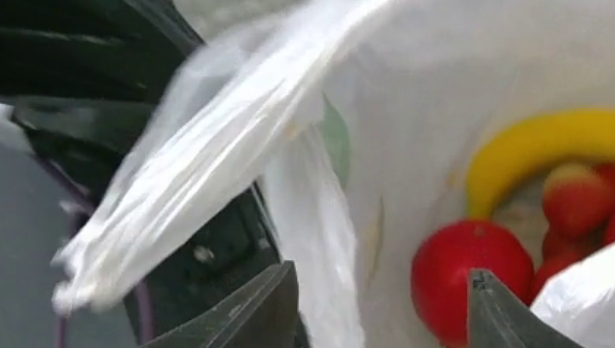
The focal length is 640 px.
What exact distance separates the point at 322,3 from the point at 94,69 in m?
0.077

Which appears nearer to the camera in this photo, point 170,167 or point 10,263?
point 170,167

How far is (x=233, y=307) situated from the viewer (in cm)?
11.6

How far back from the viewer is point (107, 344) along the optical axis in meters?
0.505

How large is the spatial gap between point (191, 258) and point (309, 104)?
35.7 cm

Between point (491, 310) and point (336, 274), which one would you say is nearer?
point (491, 310)

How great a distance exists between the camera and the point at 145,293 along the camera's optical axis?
0.501 m

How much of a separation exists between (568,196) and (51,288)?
422 mm

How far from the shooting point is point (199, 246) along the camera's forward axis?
0.495 metres

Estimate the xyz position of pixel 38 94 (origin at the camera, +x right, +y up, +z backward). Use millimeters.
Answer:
(-77, 23, -199)

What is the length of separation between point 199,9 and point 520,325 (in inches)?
22.04

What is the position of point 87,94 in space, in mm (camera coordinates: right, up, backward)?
(-64, 23, -202)

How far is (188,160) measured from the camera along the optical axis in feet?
0.499

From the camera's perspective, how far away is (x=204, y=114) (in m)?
0.158

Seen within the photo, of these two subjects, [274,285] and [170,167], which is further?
[170,167]

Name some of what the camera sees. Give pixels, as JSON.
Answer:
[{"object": "yellow banana", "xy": [568, 139]}, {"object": "larger red round fruit", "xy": [447, 269]}]

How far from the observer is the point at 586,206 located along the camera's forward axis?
32.2 cm

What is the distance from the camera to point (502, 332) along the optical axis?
9.6 centimetres
